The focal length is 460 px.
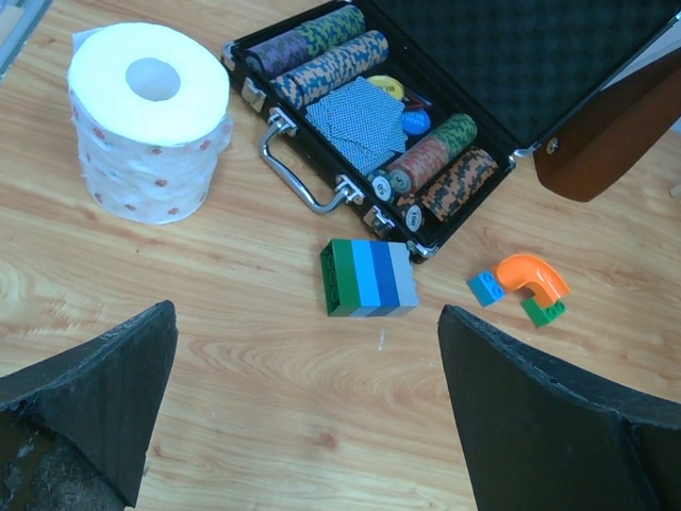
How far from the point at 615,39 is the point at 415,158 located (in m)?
0.25

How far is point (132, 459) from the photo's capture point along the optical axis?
0.358 feet

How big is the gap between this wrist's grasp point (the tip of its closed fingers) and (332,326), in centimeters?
26.9

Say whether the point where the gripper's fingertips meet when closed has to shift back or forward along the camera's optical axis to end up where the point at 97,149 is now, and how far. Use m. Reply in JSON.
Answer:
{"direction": "forward", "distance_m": 0.162}

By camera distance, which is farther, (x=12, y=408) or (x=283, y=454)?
(x=283, y=454)

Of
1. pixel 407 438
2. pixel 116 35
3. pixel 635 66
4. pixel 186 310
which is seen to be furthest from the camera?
pixel 635 66

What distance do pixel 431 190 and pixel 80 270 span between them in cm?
33.8

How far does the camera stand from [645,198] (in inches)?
27.32

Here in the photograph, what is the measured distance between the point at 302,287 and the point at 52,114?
27.5 centimetres

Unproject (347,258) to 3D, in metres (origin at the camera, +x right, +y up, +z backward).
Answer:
(0.006, -0.003, -0.414)

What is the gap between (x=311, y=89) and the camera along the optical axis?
0.47 m

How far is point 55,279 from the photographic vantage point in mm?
340

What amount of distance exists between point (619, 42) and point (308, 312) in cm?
43.0

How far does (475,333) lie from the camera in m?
0.12

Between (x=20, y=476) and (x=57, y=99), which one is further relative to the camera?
(x=57, y=99)

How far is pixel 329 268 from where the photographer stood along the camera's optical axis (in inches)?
16.56

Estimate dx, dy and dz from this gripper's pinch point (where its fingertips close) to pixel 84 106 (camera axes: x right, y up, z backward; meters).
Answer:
(-0.155, 0.115, -0.138)

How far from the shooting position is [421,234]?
1.562ft

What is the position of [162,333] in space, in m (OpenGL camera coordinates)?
(-0.052, -0.023, -0.130)

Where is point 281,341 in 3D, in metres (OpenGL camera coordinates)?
(-0.051, -0.073, -0.389)

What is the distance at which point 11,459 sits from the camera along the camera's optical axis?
6.3 cm

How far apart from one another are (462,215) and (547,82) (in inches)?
7.62

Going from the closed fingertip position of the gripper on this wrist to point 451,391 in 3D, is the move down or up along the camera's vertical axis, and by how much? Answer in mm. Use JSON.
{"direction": "down", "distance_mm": 22}

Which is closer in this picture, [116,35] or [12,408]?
[12,408]

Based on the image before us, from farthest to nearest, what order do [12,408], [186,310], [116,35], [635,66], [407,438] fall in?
[635,66], [407,438], [186,310], [116,35], [12,408]

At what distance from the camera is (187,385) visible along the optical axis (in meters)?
0.34

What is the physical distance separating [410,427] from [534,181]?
14.85 inches
